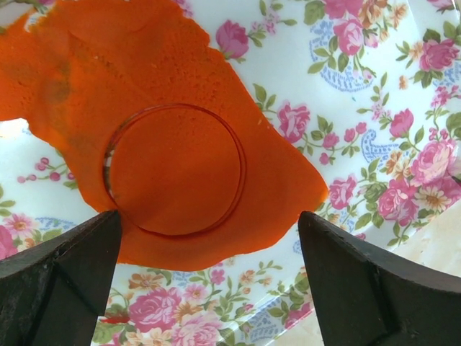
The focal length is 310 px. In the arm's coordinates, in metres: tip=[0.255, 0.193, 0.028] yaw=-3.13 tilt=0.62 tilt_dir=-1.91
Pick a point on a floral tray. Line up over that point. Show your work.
Floral tray: at (354, 68)
Where the gripper would land: (202, 209)
Offset right in the image ≈ 0.079 m
Offset up in the image ≈ 0.069 m
Image right, in the arm's axes = (cos(yaw), sin(yaw)) = (cos(-3.13), sin(-3.13)) = (-1.000, -0.012)
Image up, in the arm's axes = (-sin(yaw), cos(yaw)) = (0.012, -1.000)
Move = offset right * image right + offset up * image up = 0.079 * (-1.000, -0.012) + 0.069 * (0.012, -1.000) = (-0.078, -0.070) m
Goal = tip + move = (0.255, 0.193) + (-0.078, -0.070) = (0.177, 0.123) m
Length of the move = sqrt((-0.078)^2 + (-0.070)^2) = 0.105 m
Already lined up (within 0.02 m)? 0.105 >= 0.02, so no
